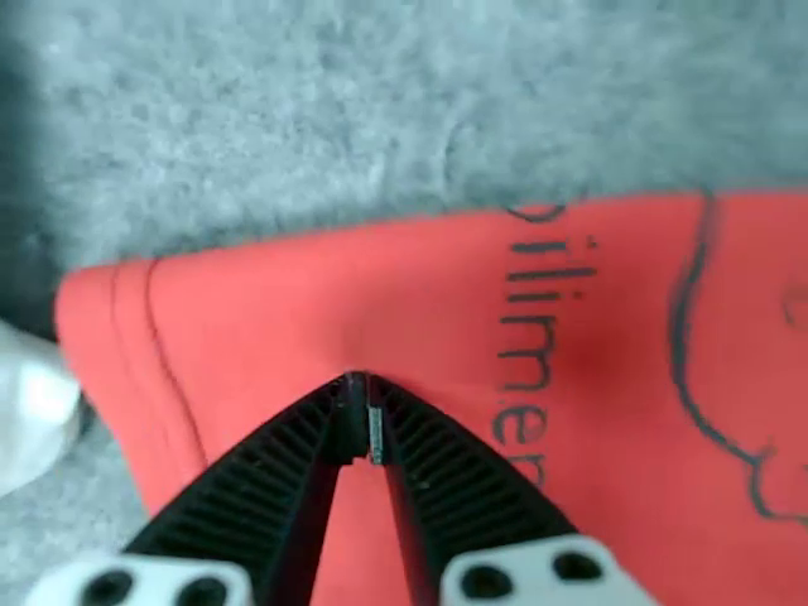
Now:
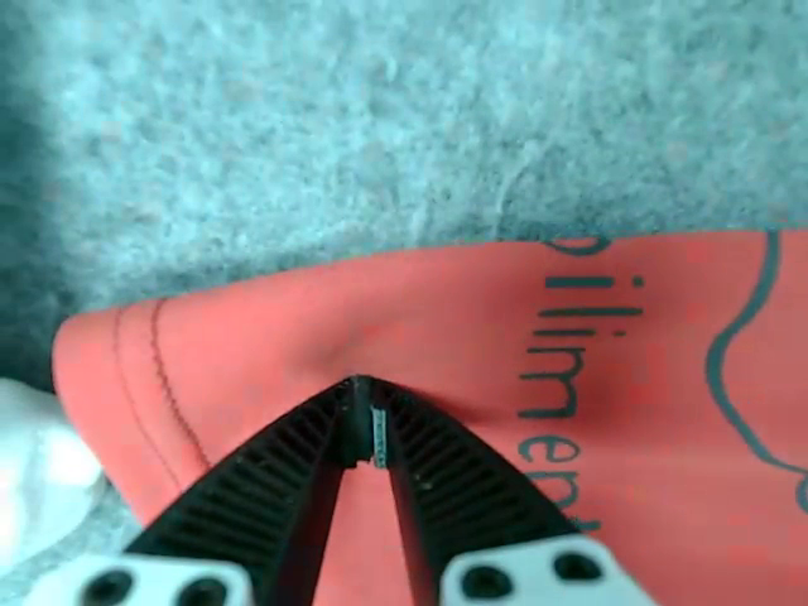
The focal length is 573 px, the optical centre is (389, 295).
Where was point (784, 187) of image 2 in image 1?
[705, 138]
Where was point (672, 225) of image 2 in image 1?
[605, 174]
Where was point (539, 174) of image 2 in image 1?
[478, 125]
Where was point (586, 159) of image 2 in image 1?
[520, 111]
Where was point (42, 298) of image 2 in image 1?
[23, 239]
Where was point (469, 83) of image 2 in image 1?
[409, 38]
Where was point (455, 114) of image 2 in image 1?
[398, 66]
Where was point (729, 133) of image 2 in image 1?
[649, 86]
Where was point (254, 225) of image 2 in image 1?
[219, 170]
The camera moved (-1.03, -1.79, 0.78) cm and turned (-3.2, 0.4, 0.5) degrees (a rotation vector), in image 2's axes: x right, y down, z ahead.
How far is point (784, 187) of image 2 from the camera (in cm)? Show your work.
Match in image 1: (705, 138)
Lens distortion: small
Corrected for the turn = (705, 138) rotated by (3.2, -0.4, -0.5) degrees = (704, 101)
Parallax in y = 101 - 187 = -86 px
Pixels from centre = 101 - 295 = -194 px
Depth = (focal length * move down - pixels from centre * move ahead) / parallax = (573 * (-1.79) - (-194) * 0.78) / (-86) = (-1025.67 - (-151.32)) / (-86) = -874.35 / (-86) = 10.2 cm
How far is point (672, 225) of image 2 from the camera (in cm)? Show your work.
Match in image 1: (605, 174)
Lens distortion: small
Corrected for the turn = (605, 174) rotated by (3.2, -0.4, -0.5) degrees = (602, 139)
Parallax in y = 139 - 225 = -86 px
Pixels from centre = 139 - 295 = -156 px
Depth = (focal length * move down - pixels from centre * move ahead) / parallax = (573 * (-1.79) - (-156) * 0.78) / (-86) = (-1025.67 - (-121.68)) / (-86) = -903.99 / (-86) = 10.5 cm
